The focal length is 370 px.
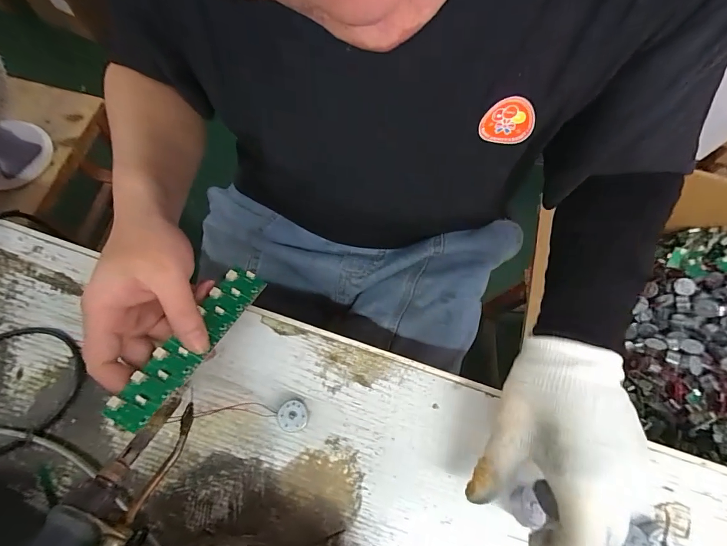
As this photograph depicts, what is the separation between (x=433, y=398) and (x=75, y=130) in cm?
82.4

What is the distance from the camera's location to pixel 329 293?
1.529 ft

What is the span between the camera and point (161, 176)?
0.312m

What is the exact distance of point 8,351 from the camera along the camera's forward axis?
296mm

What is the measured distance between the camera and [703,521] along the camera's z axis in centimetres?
29.0

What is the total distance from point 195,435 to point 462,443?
0.213 metres

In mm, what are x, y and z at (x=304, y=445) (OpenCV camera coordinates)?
(-46, 136, 294)

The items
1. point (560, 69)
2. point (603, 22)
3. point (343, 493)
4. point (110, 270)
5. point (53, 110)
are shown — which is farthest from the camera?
point (53, 110)

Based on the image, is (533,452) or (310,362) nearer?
(533,452)

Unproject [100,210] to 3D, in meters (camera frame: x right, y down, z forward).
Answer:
(-0.686, -0.164, 0.970)

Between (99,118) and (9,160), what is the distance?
0.172 m

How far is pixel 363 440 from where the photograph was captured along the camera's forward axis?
11.75 inches

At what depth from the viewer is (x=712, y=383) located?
445 millimetres

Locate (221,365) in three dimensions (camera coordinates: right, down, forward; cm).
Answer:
(-11.8, 7.7, 30.9)

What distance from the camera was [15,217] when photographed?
1.143 feet

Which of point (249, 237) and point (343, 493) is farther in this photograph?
point (249, 237)

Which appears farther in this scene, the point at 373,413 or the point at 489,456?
the point at 373,413

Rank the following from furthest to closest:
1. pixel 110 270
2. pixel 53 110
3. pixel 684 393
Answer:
pixel 53 110
pixel 684 393
pixel 110 270

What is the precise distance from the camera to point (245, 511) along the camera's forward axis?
27.6 centimetres

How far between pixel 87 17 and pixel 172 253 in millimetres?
1343

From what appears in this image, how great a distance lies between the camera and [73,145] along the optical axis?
70.5 centimetres

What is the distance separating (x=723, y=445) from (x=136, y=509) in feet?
1.823

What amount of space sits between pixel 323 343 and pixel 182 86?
27.5 cm
